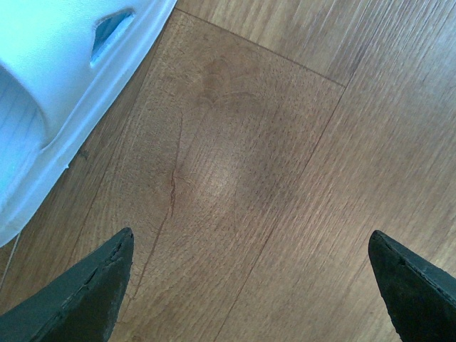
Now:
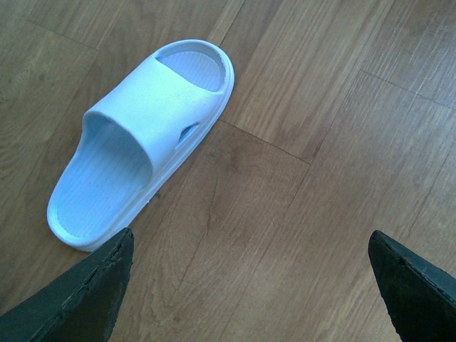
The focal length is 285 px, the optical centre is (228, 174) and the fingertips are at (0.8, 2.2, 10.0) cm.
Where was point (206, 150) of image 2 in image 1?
[159, 70]
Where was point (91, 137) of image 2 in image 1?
out of view
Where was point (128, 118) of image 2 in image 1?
out of view
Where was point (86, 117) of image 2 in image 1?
out of view
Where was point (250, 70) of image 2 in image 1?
out of view
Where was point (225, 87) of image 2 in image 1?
out of view
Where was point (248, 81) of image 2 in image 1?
out of view
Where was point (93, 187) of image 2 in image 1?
out of view
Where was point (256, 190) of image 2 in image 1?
[250, 137]
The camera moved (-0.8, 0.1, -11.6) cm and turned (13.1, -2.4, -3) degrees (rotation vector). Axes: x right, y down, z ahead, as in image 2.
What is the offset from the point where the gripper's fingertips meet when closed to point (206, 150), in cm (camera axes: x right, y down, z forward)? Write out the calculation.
Match in image 1: (159, 70)
Lens distortion: small
Without the rotation = (159, 70) rotated by (-13.1, 2.4, 3) degrees = (178, 137)
Disparity in x = 178 - 206 = -28 px
Pixels from centre = 178 - 228 = -50 px
Depth = (focal length · move right - pixels from centre · move ahead) / disparity = (285 · (-0.8) - (-50) · (-11.6)) / (-28) = (-228 - 580) / (-28) = -808 / (-28) = 28.9 cm
Right of the camera = (x - centre x) · depth / focal length = (206 - 228) · 28.9 / 285 = -2.2 cm
Down from the camera = (y - centre y) · depth / focal length = (150 - 174) · 28.9 / 285 = -2.4 cm
Offset = (right, down, depth) - fingertips = (-2.2, -2.4, 28.9) - (0.8, 2.2, 10.0) = (-3.0, -4.6, 18.9) cm
Between the fingers? no
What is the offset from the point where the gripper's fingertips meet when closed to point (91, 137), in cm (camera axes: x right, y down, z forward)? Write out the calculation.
Match in image 1: out of view, so can't triangulate
Estimated depth ≈ 27.9 cm
Right of the camera = (x - centre x) · depth / focal length = (91 - 228) · 27.9 / 285 = -13.4 cm
Down from the camera = (y - centre y) · depth / focal length = (137 - 174) · 27.9 / 285 = -3.6 cm
Offset = (right, down, depth) - fingertips = (-13.4, -3.6, 27.9) - (0.8, 2.2, 10.0) = (-14.2, -5.8, 17.9) cm
Between the fingers? no
